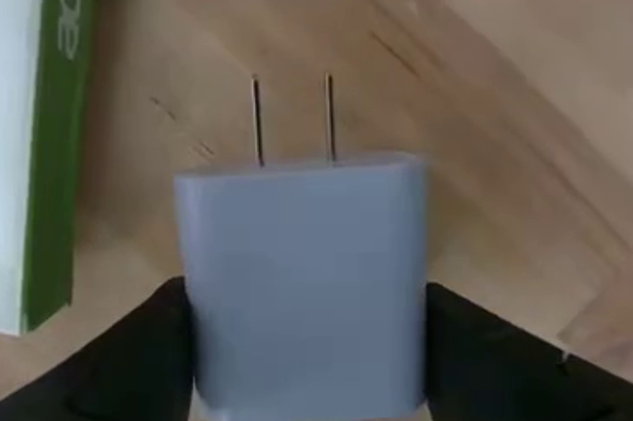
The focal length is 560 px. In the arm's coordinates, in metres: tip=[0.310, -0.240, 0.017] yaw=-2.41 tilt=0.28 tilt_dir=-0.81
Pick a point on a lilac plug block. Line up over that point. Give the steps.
Lilac plug block: at (300, 282)
Spot straight below the gripper: (306, 306)
Error right in the picture ≈ -0.002 m
Error up in the picture ≈ 0.008 m
Picture right, in the arm's axes = (cos(yaw), sin(yaw)) = (cos(-2.41), sin(-2.41)) = (-0.744, -0.668)
Picture up, in the arm's axes = (-sin(yaw), cos(yaw)) = (0.668, -0.744)
Move = error right × picture right + error up × picture up = -0.002 × (-0.744, -0.668) + 0.008 × (0.668, -0.744) = (0.007, -0.005) m
Goal = tip + move = (0.310, -0.240) + (0.007, -0.005) = (0.317, -0.245) m
Distance to move = √(0.007² + (-0.005)²) = 0.009 m
Lined up before the move (within 0.02 m)? 0.009 < 0.02, so yes
